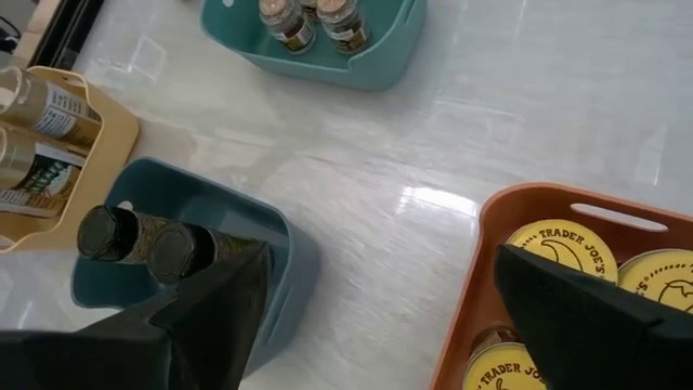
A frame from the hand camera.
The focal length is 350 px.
Input: Would you say the point at (453, 88) is behind the point at (553, 290), depth-wise, from the camera's view? (Y/N)
Output: Y.
Input: closer one? the point at (219, 47) / the point at (571, 74)
Output: The point at (571, 74).
Input: Distance of the point at (663, 157) from the lens? Round it.
Output: 25 cm.
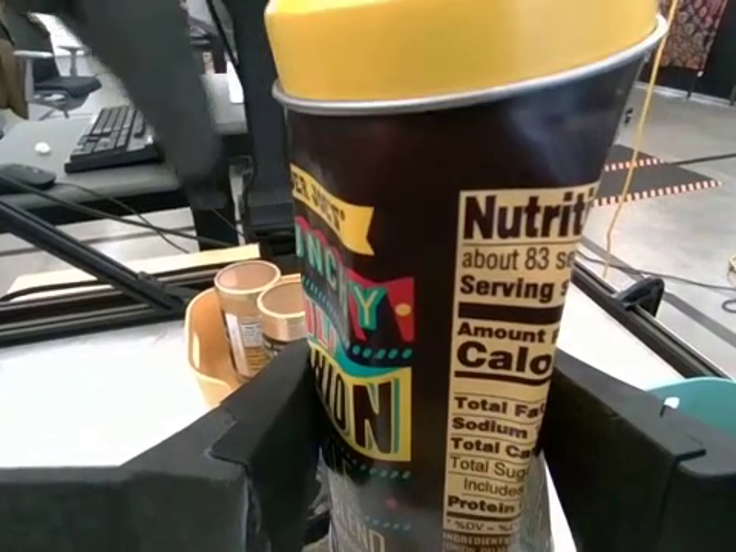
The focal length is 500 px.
Input: Would you say the point at (101, 32) is behind the point at (146, 295), depth-wise, from the camera's view? (Y/N)
Output: N.
Input: closer one? the point at (707, 48) / the point at (115, 221)
Output: The point at (115, 221).
Input: Distance of the point at (111, 282) from the lens? Round it.
Output: 55 cm.
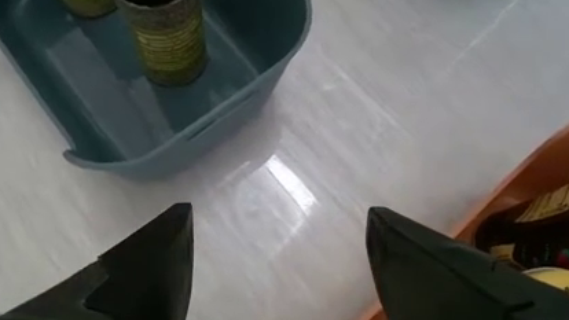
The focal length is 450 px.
Input: Would you say the point at (433, 143) is behind the point at (502, 294), depth-wise, from the camera's view? (Y/N)
Output: Y.
Input: closer one? the point at (68, 258) / the point at (378, 125)
Output: The point at (68, 258).
Input: Distance of the point at (268, 3) from the lens? Round it.
Output: 26 cm.
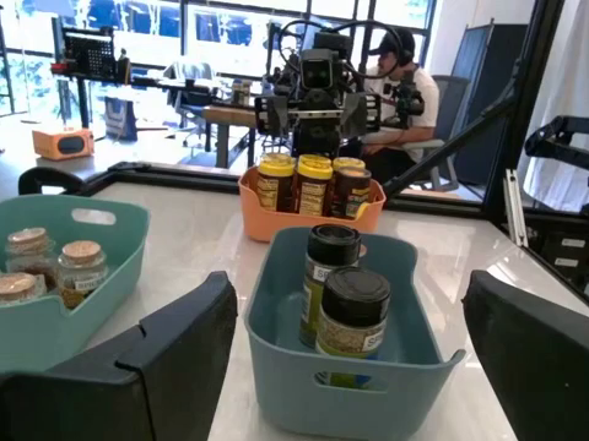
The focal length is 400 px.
Input: Would you say the point at (335, 423) is behind the point at (301, 221), depth-wise, from the camera's view? (Y/N)
Output: N.
Input: closer one? the point at (161, 391) / the point at (363, 396)
Output: The point at (161, 391).
Input: Distance of the point at (576, 83) from the lens? Round it.
Output: 240 cm.
